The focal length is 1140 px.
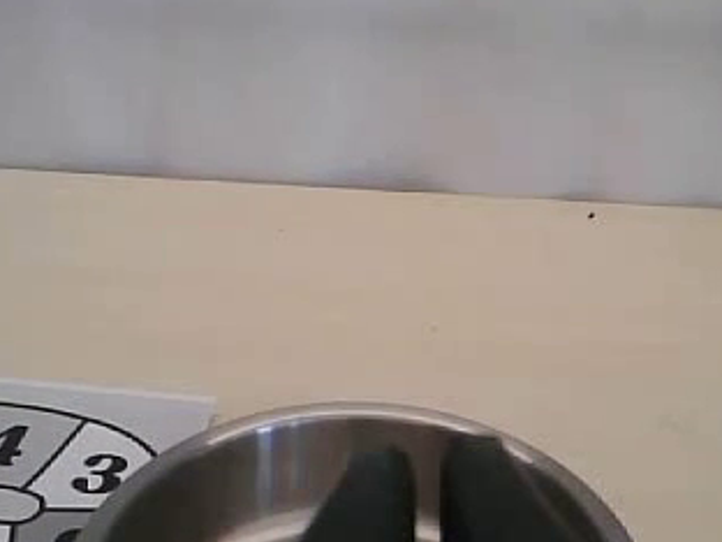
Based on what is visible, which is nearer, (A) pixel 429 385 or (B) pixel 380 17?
(A) pixel 429 385

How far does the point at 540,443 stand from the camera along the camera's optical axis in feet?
1.586

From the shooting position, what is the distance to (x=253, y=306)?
0.576 m

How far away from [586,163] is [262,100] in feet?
0.645

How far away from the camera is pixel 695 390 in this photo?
522 mm

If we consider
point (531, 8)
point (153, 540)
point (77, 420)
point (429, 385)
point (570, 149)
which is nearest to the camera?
point (153, 540)

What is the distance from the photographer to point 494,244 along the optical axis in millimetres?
645

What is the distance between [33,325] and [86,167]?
18.2cm

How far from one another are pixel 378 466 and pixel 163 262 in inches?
20.39

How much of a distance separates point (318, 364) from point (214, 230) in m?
0.150

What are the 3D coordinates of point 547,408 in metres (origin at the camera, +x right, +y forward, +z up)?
(0.083, 0.506, -0.061)

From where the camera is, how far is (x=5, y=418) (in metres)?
0.487

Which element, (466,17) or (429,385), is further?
(466,17)

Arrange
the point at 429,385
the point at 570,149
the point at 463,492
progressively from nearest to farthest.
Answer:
the point at 463,492, the point at 429,385, the point at 570,149

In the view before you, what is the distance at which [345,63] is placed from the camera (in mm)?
658

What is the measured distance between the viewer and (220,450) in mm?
409

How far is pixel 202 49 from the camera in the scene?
2.169ft

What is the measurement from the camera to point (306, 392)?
0.510 metres

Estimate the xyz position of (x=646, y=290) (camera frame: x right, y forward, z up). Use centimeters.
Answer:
(15.2, 60.3, -1.0)

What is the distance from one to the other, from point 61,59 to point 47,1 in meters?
0.035

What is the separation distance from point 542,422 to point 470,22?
0.818 feet

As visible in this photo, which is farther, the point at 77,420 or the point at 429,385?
the point at 429,385

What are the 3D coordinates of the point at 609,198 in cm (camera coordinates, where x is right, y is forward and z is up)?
(15.1, 69.0, 4.4)
